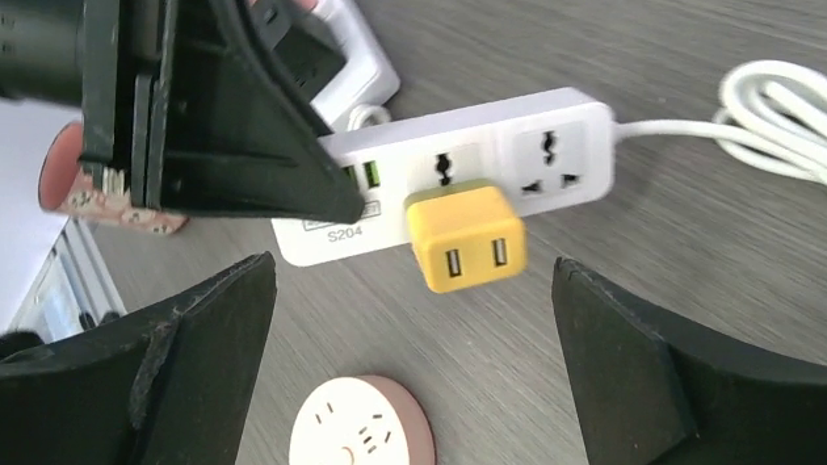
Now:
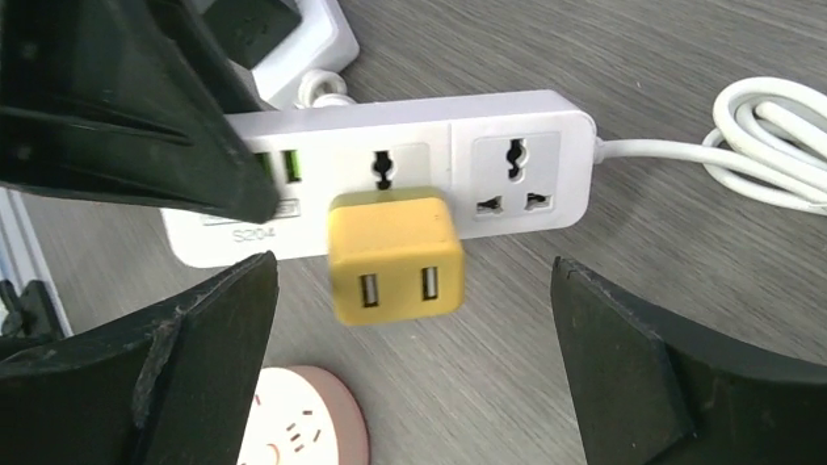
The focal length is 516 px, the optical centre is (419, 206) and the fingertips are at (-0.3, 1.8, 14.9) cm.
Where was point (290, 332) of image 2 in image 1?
[353, 346]
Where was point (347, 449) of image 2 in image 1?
[415, 449]
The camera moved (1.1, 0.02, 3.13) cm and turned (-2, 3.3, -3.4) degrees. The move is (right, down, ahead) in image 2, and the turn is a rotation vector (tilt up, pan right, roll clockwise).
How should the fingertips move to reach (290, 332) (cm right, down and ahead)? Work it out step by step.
Same point in image 1: (353, 346)
Lens distortion: small
With the camera's turn undone = (353, 346) rotated by (2, -3.3, 3.4) degrees = (316, 323)
Shift in x = 316 − 290 = 26 px
Pixels from centre = 316 − 419 = -103 px
Depth = (focal length × move right − pixels from centre × move ahead) / shift = (516 × 1.1 − (-103) × 3.13) / 26 = (567.6 − (-322.39)) / 26 = 889.99 / 26 = 34.2 cm
Right of the camera = (x − centre x) × depth / focal length = (290 − 419) × 34.2 / 516 = -8.6 cm
Down from the camera = (y − centre y) × depth / focal length = (332 − 206) × 34.2 / 516 = 8.4 cm
From the fingertips = (right, down, depth) − fingertips = (-8.6, 8.4, 34.2) − (-0.3, 1.8, 14.9) = (-8.3, 6.6, 19.3) cm
If I closed now, would that point be between the fingertips? no
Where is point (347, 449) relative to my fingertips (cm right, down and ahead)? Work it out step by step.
Same point in image 1: (415, 449)
Lens distortion: small
With the camera's turn undone = (415, 449) rotated by (2, -3.3, 3.4) degrees = (372, 426)
Shift in x = 372 − 347 = 25 px
Pixels from centre = 372 − 419 = -47 px
Depth = (focal length × move right − pixels from centre × move ahead) / shift = (516 × 1.1 − (-47) × 3.13) / 25 = (567.6 − (-147.11)) / 25 = 714.71 / 25 = 28.6 cm
Right of the camera = (x − centre x) × depth / focal length = (347 − 419) × 28.6 / 516 = -4.0 cm
Down from the camera = (y − centre y) × depth / focal length = (449 − 206) × 28.6 / 516 = 13.5 cm
From the fingertips = (right, down, depth) − fingertips = (-4.0, 13.5, 28.6) − (-0.3, 1.8, 14.9) = (-3.7, 11.7, 13.7) cm
If I closed now, would that point be between the fingertips? no
